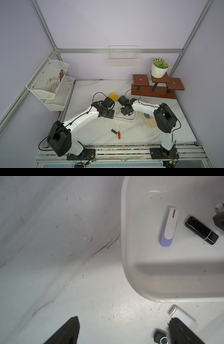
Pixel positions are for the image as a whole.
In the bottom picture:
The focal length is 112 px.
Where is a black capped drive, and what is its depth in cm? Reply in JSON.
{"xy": [201, 232], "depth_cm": 18.1}
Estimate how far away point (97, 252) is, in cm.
19.3
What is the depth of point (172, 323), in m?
0.09
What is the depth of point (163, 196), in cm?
18.4
